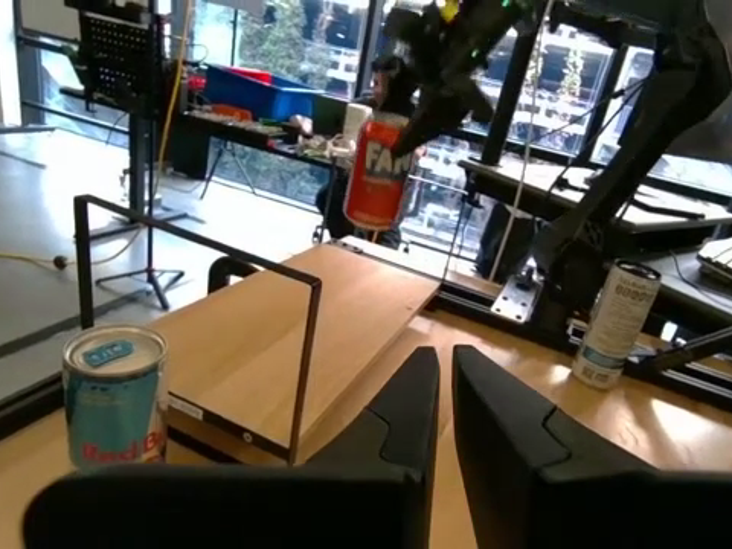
How far should the jaws open to grab the silver can near (629, 292), in centimetres?
5.6
how long is the silver can near (629, 292) actually, not in the image
Give it in centimetres.
15.5
How far does the camera sit from the black frame rail near (83, 200), in centimetres?
35.1
What is the depth value of the silver can near (629, 292), in centimetres?
56.2
